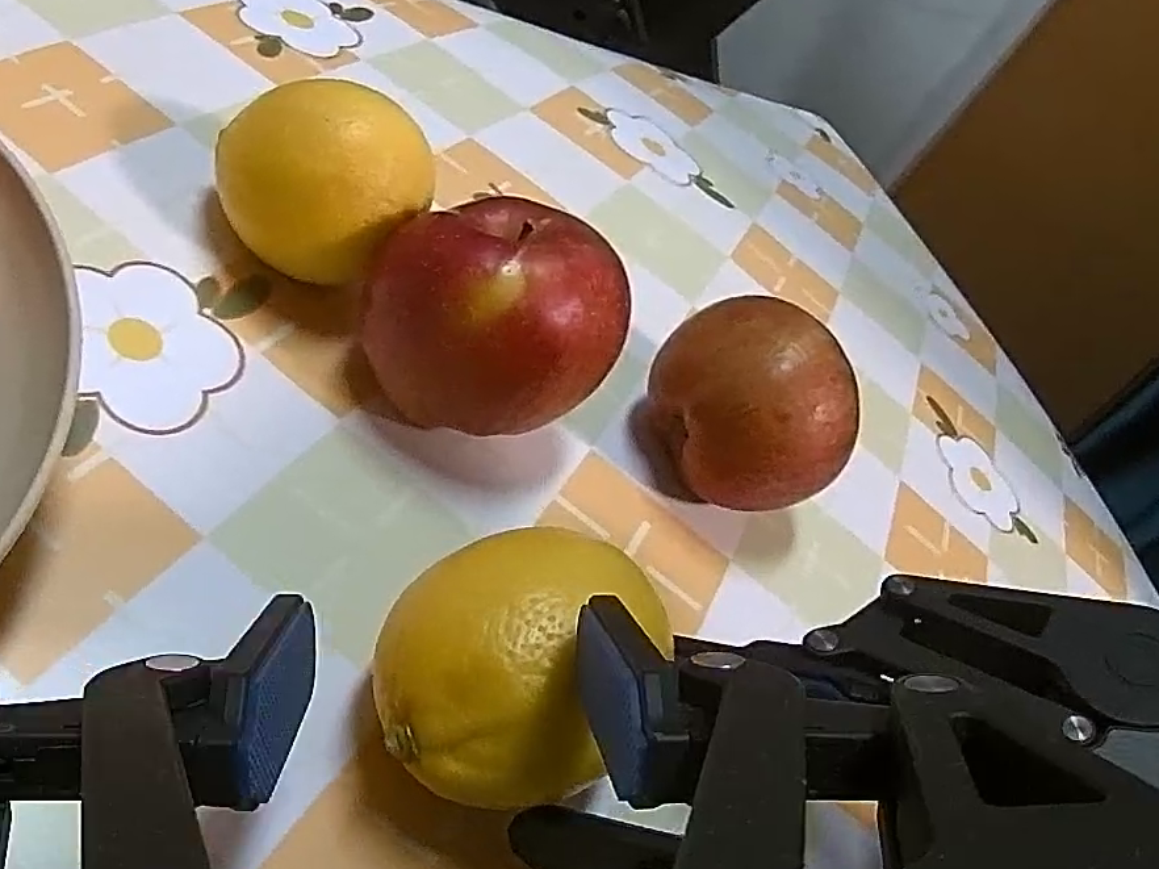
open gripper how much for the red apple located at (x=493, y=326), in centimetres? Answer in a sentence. The width of the red apple located at (x=493, y=326) is 6.6 cm.
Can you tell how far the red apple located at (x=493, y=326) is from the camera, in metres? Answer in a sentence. Along the camera's viewing axis, the red apple located at (x=493, y=326) is 0.228 m out.
